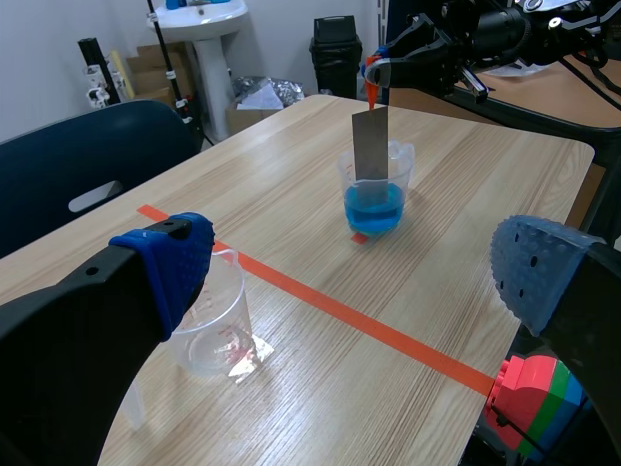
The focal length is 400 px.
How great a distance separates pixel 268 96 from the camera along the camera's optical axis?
230.7 centimetres

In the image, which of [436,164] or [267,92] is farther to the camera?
[267,92]

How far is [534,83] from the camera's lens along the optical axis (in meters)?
0.855

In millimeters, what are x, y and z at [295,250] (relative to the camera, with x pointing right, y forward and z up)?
(-19, 501, -22)

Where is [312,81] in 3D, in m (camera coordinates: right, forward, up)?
(0.014, 2.640, 1.015)

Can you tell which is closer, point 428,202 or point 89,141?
point 428,202

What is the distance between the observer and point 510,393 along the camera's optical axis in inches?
12.36

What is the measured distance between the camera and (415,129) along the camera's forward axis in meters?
0.757

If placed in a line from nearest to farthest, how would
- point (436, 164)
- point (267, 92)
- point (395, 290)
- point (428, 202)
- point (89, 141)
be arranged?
point (395, 290) → point (428, 202) → point (436, 164) → point (89, 141) → point (267, 92)

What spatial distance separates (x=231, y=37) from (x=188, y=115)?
662 millimetres

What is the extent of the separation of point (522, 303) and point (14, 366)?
0.357 feet

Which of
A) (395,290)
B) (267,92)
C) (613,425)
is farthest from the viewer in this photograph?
(267,92)

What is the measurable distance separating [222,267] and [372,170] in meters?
0.214

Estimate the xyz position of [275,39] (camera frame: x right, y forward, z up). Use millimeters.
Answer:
(-216, 2437, 1198)

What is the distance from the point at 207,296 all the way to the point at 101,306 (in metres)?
0.326

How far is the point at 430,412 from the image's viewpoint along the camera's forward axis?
1.050 ft

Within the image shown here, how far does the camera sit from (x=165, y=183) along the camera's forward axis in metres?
0.666

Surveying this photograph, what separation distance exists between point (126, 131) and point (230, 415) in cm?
64.9

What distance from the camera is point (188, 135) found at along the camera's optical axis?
2.769 feet

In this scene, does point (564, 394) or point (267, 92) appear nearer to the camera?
point (564, 394)

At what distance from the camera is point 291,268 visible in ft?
1.555

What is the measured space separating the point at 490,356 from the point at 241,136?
62.2cm

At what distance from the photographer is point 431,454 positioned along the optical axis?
0.294 metres
